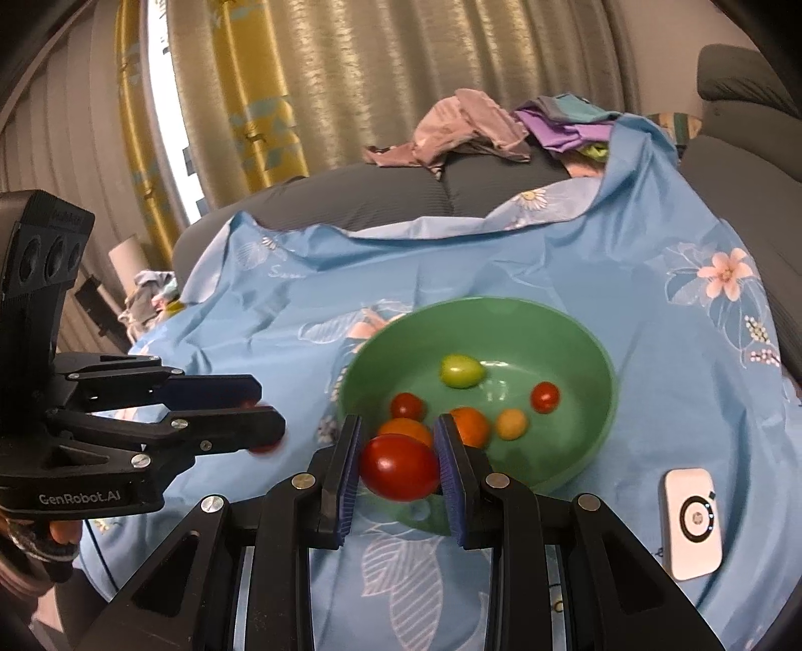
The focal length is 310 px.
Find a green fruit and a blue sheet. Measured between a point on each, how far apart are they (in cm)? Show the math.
Green fruit: at (460, 371), depth ≈ 29.1 cm
Blue sheet: at (633, 256), depth ≈ 43.3 cm
Offset in the image plane ≈ 41.7 cm
Depth offset = 43.3 − 29.1 = 14.2 cm
Total distance = √(offset in the image plane² + depth offset²) = √(41.7² + 14.2²) = 44.1 cm
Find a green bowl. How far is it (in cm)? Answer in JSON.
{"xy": [525, 342], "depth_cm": 27.9}
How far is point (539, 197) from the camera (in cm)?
48.9
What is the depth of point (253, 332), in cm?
43.4
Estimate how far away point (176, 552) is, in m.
0.04
